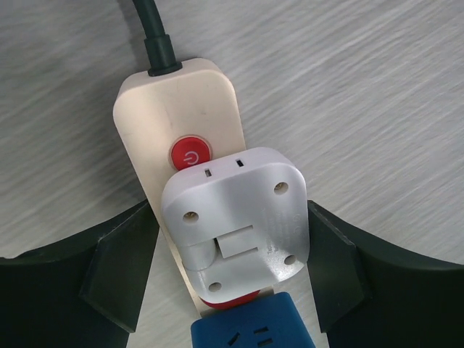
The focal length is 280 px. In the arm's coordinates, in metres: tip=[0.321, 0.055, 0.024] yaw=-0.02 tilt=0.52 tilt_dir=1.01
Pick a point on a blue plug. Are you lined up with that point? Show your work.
Blue plug: pixel (268, 322)
Spot straight below the gripper: (227, 207)
Offset right in the picture ≈ 0.013 m
Offset up in the picture ≈ -0.052 m
Picture right, in the arm's axes = (cos(yaw), sin(yaw)) = (cos(-0.02), sin(-0.02)) = (1.000, -0.020)
Picture up, in the arm's axes = (-sin(yaw), cos(yaw)) = (0.020, 1.000)
Move = offset right × picture right + offset up × picture up = 0.013 × (1.000, -0.020) + (-0.052) × (0.020, 1.000) = (0.012, -0.052) m
Target = tip + move = (0.321, 0.055) + (0.012, -0.052) = (0.333, 0.003) m
Distance to move = √(0.012² + (-0.052)²) = 0.053 m
Lined up (within 0.02 m)? 0.053 ≥ 0.02, so no
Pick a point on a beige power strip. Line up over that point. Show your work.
Beige power strip: pixel (191, 101)
Spot straight below the gripper: (227, 207)
Offset right in the picture ≈ -0.018 m
Offset up in the picture ≈ 0.059 m
Picture right, in the arm's axes = (cos(yaw), sin(yaw)) = (cos(-0.02), sin(-0.02)) = (1.000, -0.020)
Picture up, in the arm's axes = (-sin(yaw), cos(yaw)) = (0.020, 1.000)
Move = offset right × picture right + offset up × picture up = -0.018 × (1.000, -0.020) + 0.059 × (0.020, 1.000) = (-0.017, 0.059) m
Target = tip + move = (0.321, 0.055) + (-0.017, 0.059) = (0.304, 0.114) m
Distance to move = √((-0.017)² + 0.059²) = 0.061 m
Lined up to begin with (within 0.02 m)? 0.061 ≥ 0.02, so no
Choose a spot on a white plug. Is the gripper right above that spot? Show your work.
White plug: pixel (234, 208)
Spot straight below the gripper: (227, 207)
Offset right in the picture ≈ -0.006 m (measured parallel to the ground, though from here the point appears right of the landing spot)
Offset up in the picture ≈ 0.022 m
Picture right, in the arm's axes = (cos(yaw), sin(yaw)) = (cos(-0.02), sin(-0.02)) = (1.000, -0.020)
Picture up, in the arm's axes = (-sin(yaw), cos(yaw)) = (0.020, 1.000)
Move = offset right × picture right + offset up × picture up = -0.006 × (1.000, -0.020) + 0.022 × (0.020, 1.000) = (-0.006, 0.022) m
Target = tip + move = (0.321, 0.055) + (-0.006, 0.022) = (0.315, 0.077) m
Distance to move = √((-0.006)² + 0.022²) = 0.023 m
Lined up (within 0.02 m)? 0.023 ≥ 0.02, so no
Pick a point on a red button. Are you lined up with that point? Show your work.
Red button: pixel (191, 151)
Spot straight below the gripper: (227, 207)
Offset right in the picture ≈ -0.020 m
Offset up in the picture ≈ 0.039 m
Picture right, in the arm's axes = (cos(yaw), sin(yaw)) = (cos(-0.02), sin(-0.02)) = (1.000, -0.020)
Picture up, in the arm's axes = (-sin(yaw), cos(yaw)) = (0.020, 1.000)
Move = offset right × picture right + offset up × picture up = -0.020 × (1.000, -0.020) + 0.039 × (0.020, 1.000) = (-0.019, 0.039) m
Target = tip + move = (0.321, 0.055) + (-0.019, 0.039) = (0.302, 0.094) m
Distance to move = √((-0.019)² + 0.039²) = 0.043 m
Lined up (within 0.02 m)? 0.043 ≥ 0.02, so no
